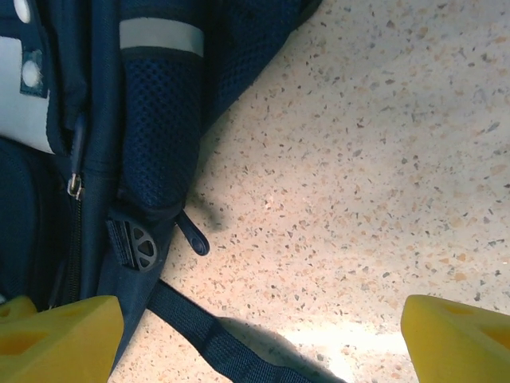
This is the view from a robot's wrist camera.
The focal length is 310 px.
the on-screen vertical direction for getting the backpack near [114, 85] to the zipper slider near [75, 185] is down
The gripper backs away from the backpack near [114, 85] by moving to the right.
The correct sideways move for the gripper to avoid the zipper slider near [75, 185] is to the right.
